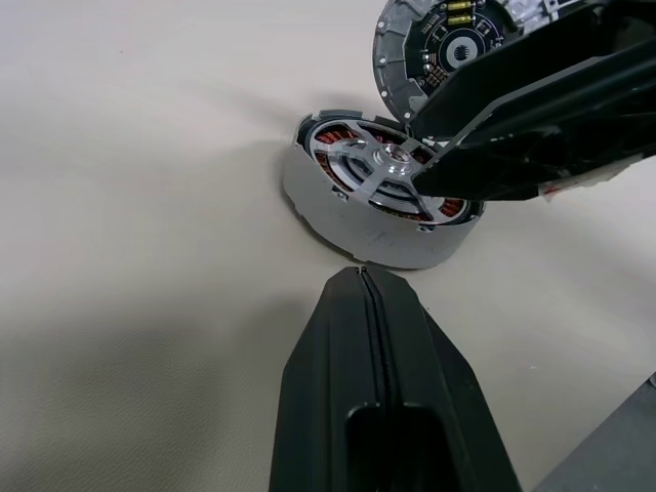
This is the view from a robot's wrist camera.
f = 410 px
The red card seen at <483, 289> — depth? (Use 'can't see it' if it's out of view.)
can't see it
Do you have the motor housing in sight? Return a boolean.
True
